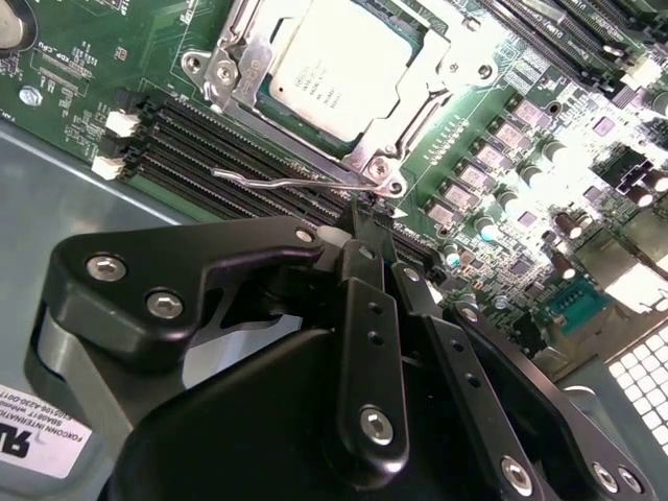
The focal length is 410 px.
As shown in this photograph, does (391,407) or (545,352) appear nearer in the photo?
(391,407)

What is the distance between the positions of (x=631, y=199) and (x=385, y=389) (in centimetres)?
15.7

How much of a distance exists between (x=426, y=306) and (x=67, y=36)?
0.533 feet

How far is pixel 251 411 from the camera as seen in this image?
65 mm

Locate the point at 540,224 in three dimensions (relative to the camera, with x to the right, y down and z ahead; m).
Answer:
(0.094, -0.011, 0.187)

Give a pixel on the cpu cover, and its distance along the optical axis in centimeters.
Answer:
(381, 157), 16.7 centimeters

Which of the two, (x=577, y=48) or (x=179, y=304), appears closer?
(x=179, y=304)

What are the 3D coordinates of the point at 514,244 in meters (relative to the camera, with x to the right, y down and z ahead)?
(0.085, -0.002, 0.193)

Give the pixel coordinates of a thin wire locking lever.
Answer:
(273, 184)

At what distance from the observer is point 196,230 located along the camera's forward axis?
93 mm

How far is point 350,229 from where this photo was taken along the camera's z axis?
0.468 feet

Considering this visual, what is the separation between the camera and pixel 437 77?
15.2 cm

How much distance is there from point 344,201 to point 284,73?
59 mm

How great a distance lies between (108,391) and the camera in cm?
6.4

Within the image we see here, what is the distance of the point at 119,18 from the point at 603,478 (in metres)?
0.195

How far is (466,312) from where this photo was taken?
0.120 meters

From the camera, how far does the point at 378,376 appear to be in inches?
2.91

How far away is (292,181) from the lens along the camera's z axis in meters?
0.178
